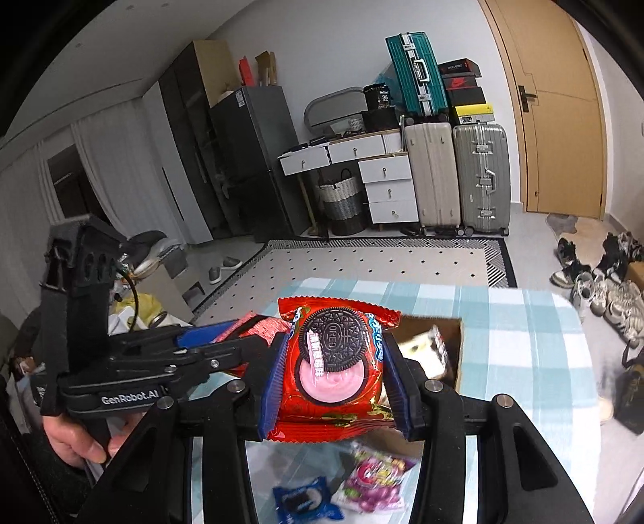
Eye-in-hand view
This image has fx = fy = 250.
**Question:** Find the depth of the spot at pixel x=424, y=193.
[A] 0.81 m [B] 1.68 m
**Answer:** [B]

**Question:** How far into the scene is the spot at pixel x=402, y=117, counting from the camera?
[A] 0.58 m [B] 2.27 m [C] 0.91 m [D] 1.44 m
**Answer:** [D]

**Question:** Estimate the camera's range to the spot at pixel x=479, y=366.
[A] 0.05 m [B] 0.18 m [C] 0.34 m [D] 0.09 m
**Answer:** [C]

